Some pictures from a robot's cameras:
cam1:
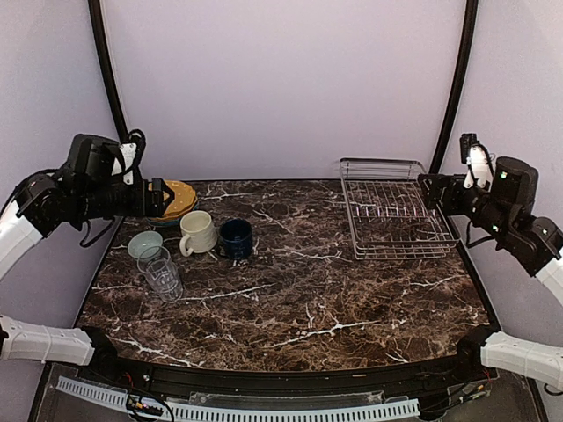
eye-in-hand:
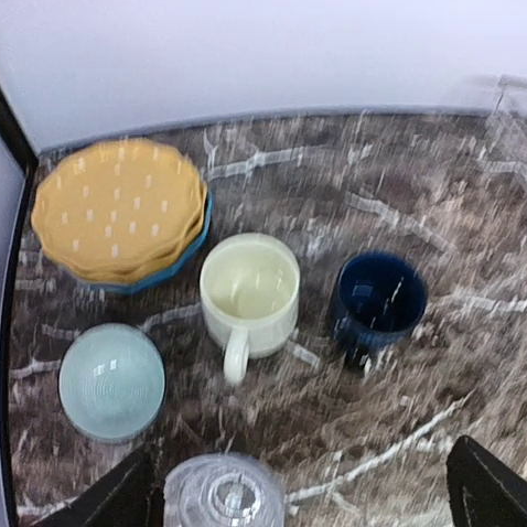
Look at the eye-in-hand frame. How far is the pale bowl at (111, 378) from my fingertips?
Roughly 0.316 m.
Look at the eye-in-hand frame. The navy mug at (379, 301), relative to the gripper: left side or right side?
It's right for the navy mug at (379, 301).
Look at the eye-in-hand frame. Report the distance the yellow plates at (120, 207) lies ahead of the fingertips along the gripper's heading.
The yellow plates at (120, 207): 0.313 m.
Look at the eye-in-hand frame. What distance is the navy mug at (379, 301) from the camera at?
About 0.412 m from the camera.
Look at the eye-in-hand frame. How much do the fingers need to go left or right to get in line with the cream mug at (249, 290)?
0.048 m left, roughly.
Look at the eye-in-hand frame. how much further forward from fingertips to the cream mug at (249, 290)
About 0.241 m, forward only.
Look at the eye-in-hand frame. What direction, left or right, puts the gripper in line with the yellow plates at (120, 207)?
Hmm, left.
